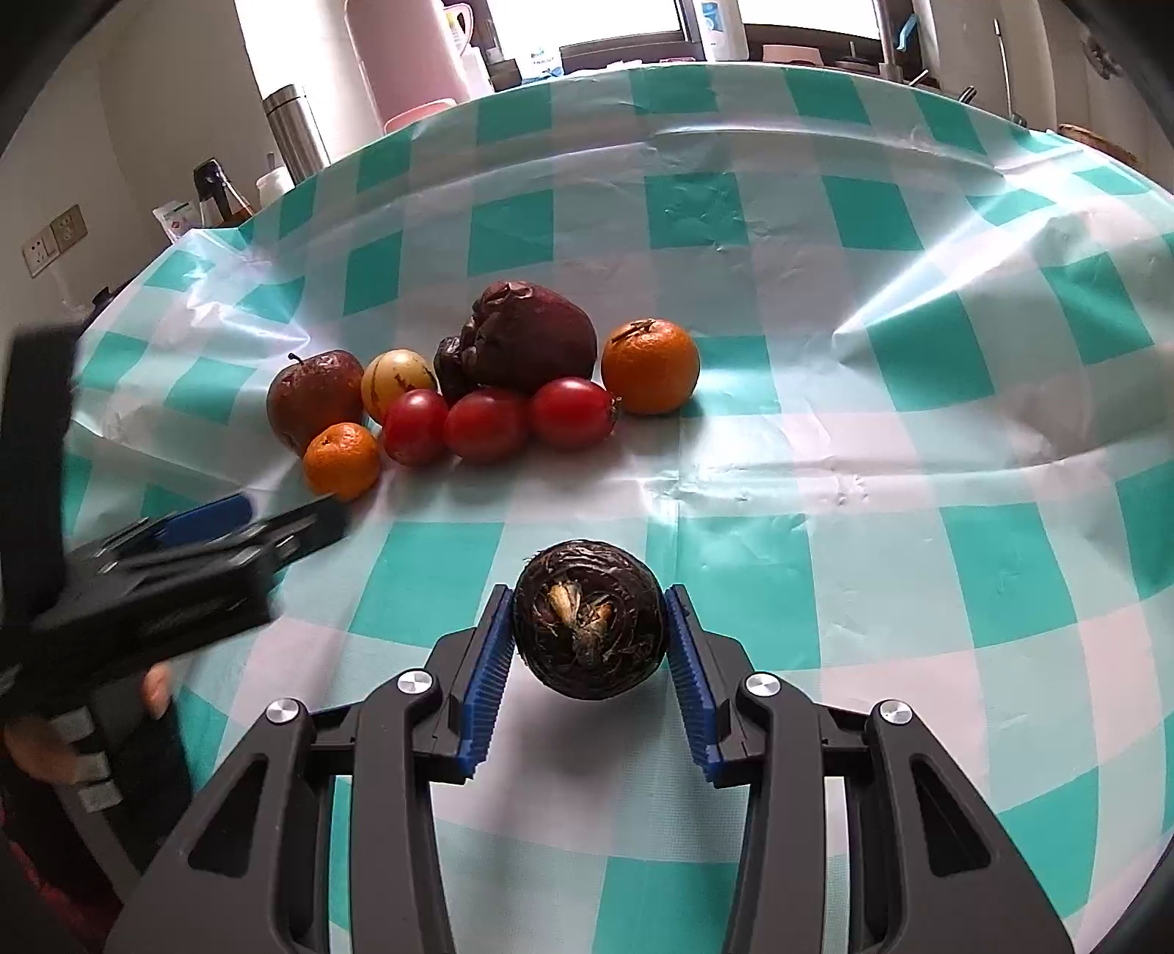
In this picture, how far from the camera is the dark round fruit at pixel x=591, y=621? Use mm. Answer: 103 millimetres
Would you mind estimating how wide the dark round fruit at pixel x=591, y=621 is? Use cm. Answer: 3.9 centimetres
